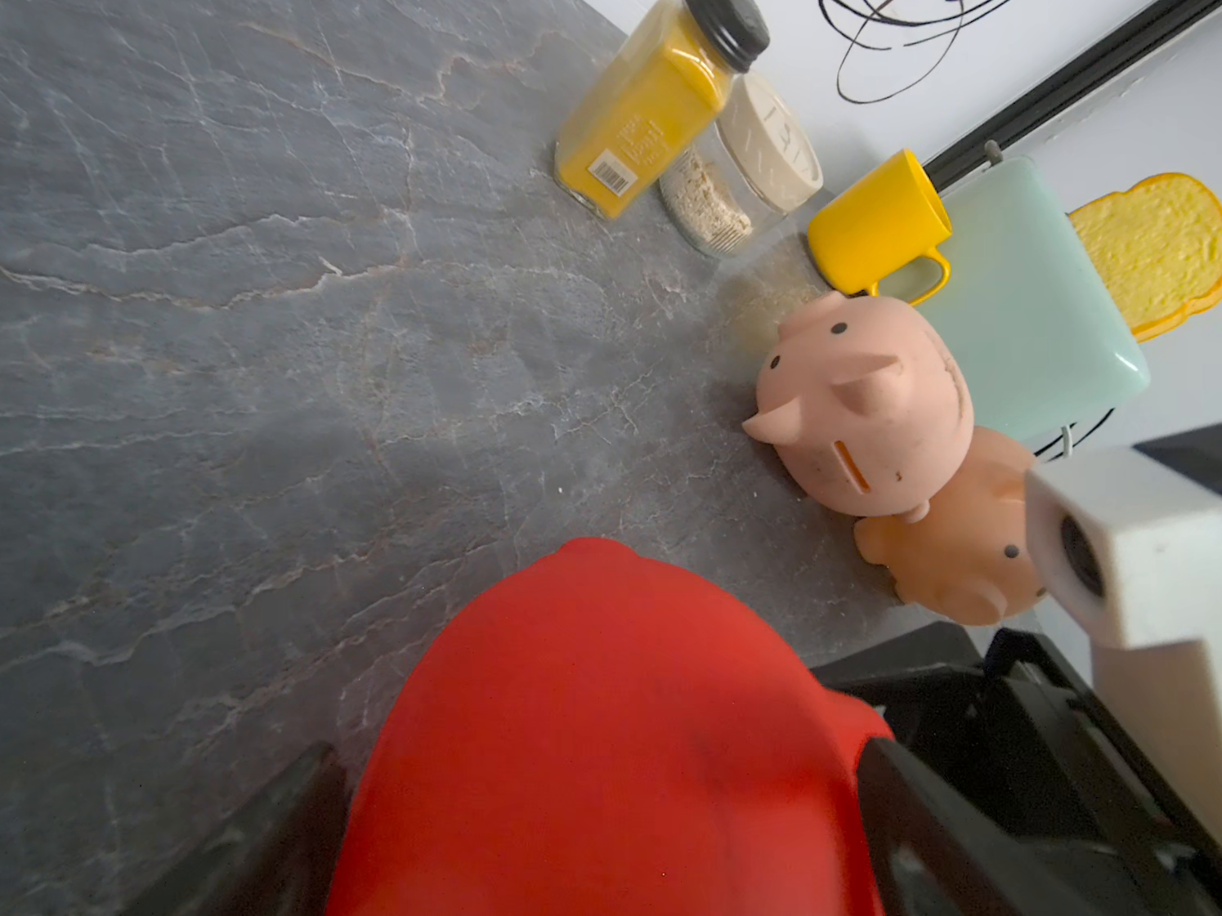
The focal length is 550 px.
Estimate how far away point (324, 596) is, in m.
0.146
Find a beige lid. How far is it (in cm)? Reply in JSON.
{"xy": [763, 137], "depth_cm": 30.3}
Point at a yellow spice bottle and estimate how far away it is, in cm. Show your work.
Pixel: (660, 93)
Edge pixels: (617, 54), (709, 123)
Size in pixels = √((709 - 617)² + (123 - 54)²) = 115 px
Actual size ≈ 5.3 cm
Distance from the camera = focal length × actual size / size in pixels = 550 × 5.3 / 115 = 25.3 cm
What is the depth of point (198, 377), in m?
0.145
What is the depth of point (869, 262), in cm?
49.2
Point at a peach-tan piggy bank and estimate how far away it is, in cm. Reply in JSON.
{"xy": [959, 563], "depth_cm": 31.1}
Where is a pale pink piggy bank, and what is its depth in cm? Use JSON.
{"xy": [861, 392], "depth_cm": 25.9}
